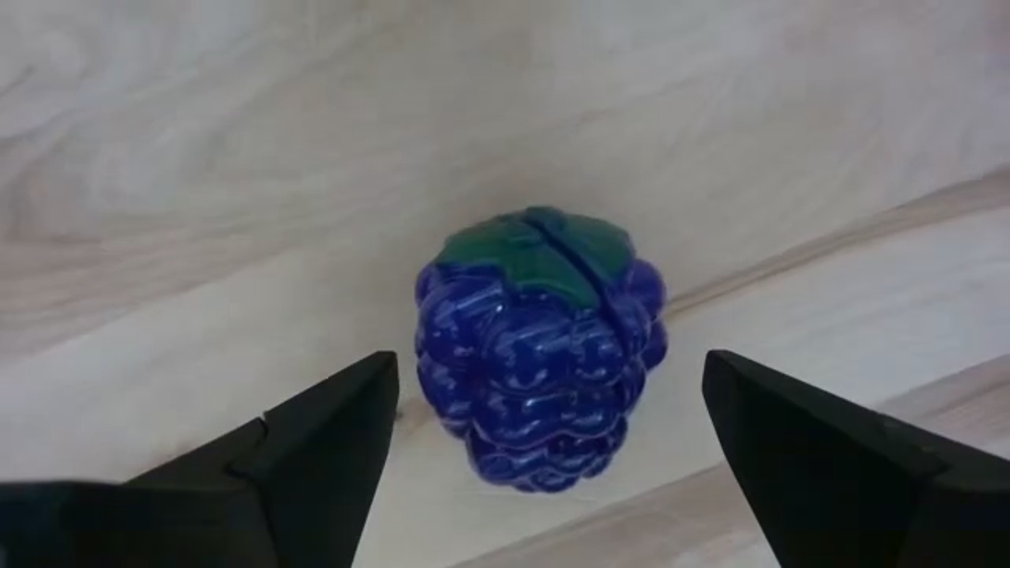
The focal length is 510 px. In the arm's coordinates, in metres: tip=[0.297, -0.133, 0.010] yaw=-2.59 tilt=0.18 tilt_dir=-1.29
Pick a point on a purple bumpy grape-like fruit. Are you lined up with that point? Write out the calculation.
Purple bumpy grape-like fruit: at (542, 333)
Where the gripper would land: (556, 377)
Offset right in the picture ≈ -0.006 m
Offset up in the picture ≈ 0.018 m
Picture right, in the arm's axes = (cos(yaw), sin(yaw)) = (cos(-2.59), sin(-2.59)) = (-0.852, -0.524)
Picture up, in the arm's axes = (-sin(yaw), cos(yaw)) = (0.524, -0.852)
Move = offset right · picture right + offset up · picture up = -0.006 · (-0.852, -0.524) + 0.018 · (0.524, -0.852) = (0.015, -0.012) m
Target = tip + move = (0.297, -0.133) + (0.015, -0.012) = (0.312, -0.145) m
Distance to move = √(0.015² + (-0.012)²) = 0.019 m
Lined up (within 0.02 m)? 0.019 < 0.02, so yes
